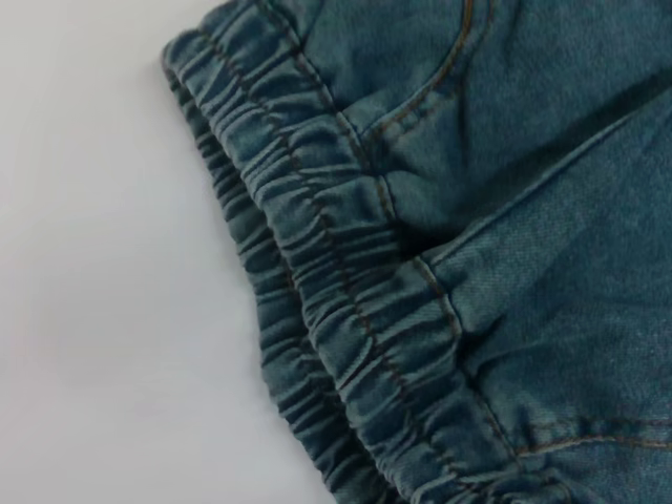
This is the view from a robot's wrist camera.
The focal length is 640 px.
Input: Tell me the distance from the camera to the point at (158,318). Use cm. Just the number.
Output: 22.6
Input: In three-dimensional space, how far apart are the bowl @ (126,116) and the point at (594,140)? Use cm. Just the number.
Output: Bowl not found.
